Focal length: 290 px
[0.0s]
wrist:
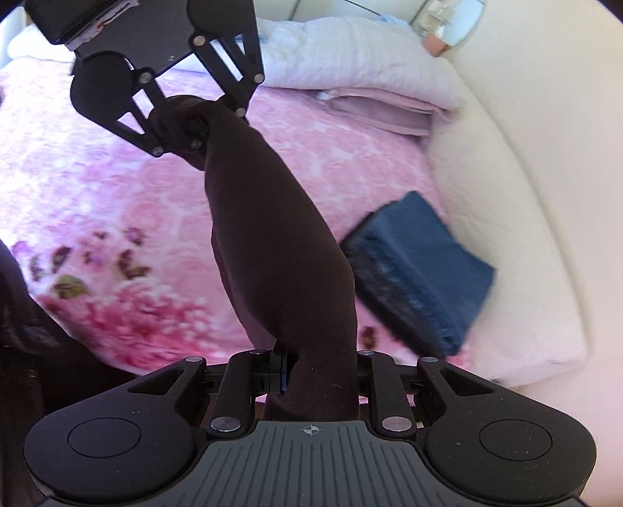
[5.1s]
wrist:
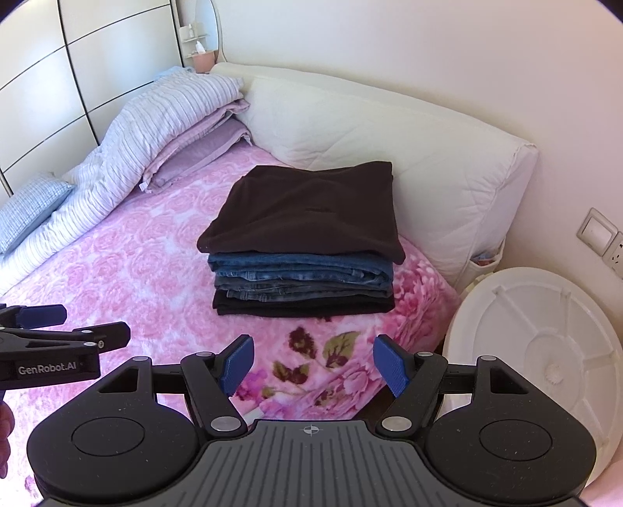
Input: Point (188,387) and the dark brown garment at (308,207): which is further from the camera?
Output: dark brown garment at (308,207)
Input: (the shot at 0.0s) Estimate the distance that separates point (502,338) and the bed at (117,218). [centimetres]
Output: 87.0
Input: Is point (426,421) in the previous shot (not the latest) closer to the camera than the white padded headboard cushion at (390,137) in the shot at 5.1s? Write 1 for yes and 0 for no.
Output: 1
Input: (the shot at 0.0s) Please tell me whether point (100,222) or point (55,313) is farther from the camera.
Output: point (100,222)
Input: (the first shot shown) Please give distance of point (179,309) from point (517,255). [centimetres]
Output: 75.5
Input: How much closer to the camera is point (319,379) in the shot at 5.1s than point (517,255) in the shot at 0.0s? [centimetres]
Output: 12.4
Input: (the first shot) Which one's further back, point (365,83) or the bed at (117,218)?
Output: point (365,83)
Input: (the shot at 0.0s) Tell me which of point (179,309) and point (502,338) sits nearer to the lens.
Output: point (179,309)
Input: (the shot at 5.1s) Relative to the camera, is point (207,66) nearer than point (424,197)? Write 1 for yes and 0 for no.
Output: 0
